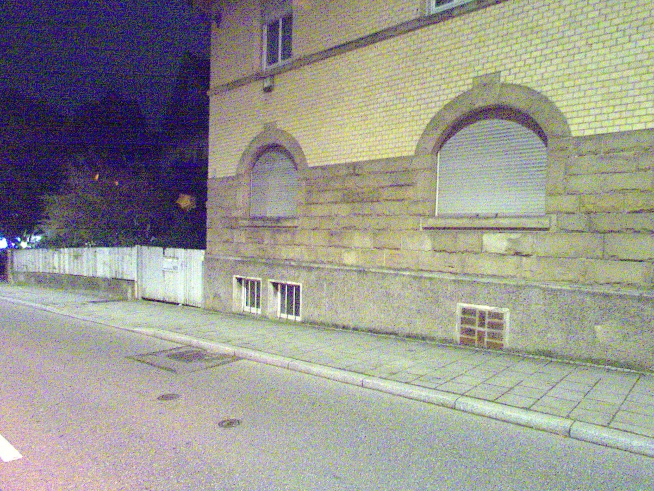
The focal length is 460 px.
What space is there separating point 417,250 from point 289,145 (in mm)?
3508

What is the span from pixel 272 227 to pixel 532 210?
510 centimetres

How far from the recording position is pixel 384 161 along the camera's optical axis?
7.50 m

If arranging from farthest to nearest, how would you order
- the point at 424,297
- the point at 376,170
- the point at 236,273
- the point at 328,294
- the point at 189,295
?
the point at 189,295 → the point at 236,273 → the point at 328,294 → the point at 376,170 → the point at 424,297

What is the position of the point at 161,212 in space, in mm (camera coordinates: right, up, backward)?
(-6491, 1252, -18350)

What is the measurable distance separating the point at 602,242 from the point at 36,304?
14054 mm

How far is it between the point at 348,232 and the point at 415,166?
167 cm

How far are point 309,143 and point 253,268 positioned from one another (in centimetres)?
280

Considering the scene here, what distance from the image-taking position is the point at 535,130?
612cm

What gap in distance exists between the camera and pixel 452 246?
667 centimetres

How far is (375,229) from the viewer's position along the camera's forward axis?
766 centimetres

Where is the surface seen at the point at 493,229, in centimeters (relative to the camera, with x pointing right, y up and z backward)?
(230, 21, -631)

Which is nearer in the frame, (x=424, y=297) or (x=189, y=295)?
(x=424, y=297)

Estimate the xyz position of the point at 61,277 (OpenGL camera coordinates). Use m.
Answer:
(-9.79, -1.14, -17.33)

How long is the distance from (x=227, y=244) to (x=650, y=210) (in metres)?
7.99

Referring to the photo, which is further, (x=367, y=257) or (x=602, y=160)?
(x=367, y=257)

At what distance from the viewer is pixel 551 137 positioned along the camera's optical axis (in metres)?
5.97

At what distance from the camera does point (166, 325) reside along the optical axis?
910cm

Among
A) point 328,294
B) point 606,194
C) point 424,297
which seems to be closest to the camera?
point 606,194

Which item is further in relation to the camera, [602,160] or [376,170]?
[376,170]

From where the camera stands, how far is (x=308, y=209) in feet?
28.6

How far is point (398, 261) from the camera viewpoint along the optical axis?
289 inches

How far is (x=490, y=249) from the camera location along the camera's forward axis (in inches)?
248
